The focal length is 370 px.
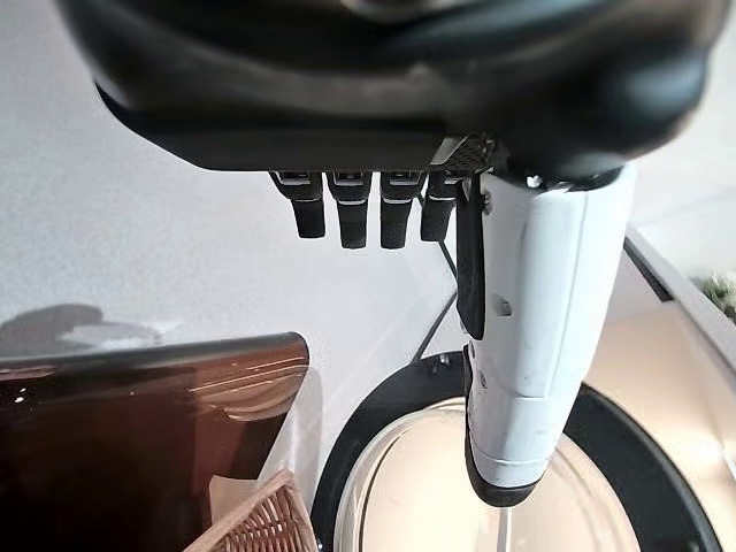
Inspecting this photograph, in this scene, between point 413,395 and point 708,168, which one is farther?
point 708,168

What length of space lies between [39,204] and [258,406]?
1.402 feet

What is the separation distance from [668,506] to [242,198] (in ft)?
2.655

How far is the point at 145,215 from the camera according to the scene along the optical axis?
61.9 cm

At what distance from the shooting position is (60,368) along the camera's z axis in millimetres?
223

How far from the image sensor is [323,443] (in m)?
0.803

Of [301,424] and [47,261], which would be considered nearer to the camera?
[47,261]

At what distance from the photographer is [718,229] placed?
127.6 centimetres

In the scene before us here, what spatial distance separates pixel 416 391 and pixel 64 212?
54.6 cm

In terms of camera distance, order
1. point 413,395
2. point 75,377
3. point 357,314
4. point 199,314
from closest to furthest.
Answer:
point 75,377, point 413,395, point 199,314, point 357,314

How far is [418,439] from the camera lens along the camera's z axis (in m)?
0.411

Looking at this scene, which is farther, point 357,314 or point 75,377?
point 357,314

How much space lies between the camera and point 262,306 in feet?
2.512

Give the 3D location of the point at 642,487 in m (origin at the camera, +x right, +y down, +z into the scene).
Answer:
(0.218, 0.178, 0.304)

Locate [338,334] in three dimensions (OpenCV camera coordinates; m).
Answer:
(-0.102, 0.160, 0.941)

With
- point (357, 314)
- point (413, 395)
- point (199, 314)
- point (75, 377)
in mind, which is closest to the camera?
point (75, 377)

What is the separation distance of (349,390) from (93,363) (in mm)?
717

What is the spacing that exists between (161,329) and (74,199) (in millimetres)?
225

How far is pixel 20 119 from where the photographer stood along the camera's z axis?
50.6 centimetres

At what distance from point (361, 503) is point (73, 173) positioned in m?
0.607

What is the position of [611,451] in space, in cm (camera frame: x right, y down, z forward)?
(20.9, 16.2, 33.2)

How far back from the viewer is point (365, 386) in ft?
3.144

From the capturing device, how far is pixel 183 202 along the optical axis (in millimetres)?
687
